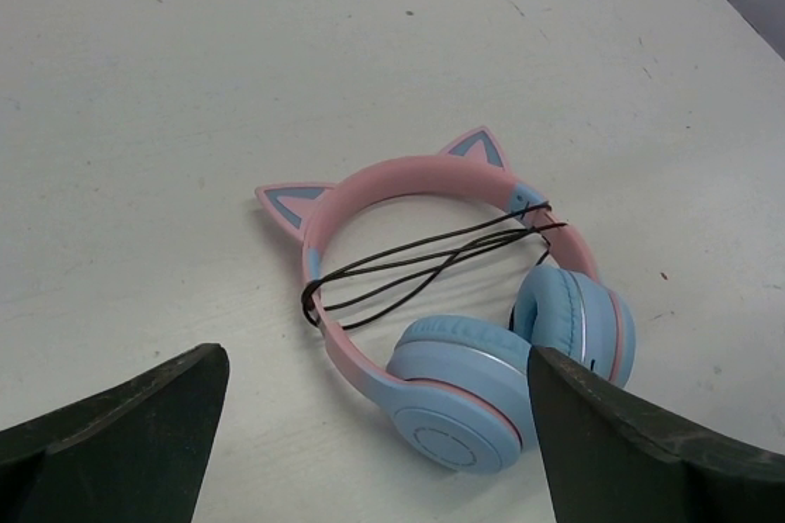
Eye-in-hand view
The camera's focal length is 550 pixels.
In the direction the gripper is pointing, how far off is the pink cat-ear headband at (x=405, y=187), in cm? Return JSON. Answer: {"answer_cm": 21.2}
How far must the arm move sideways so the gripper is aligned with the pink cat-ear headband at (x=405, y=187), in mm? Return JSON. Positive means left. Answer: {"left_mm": -11}
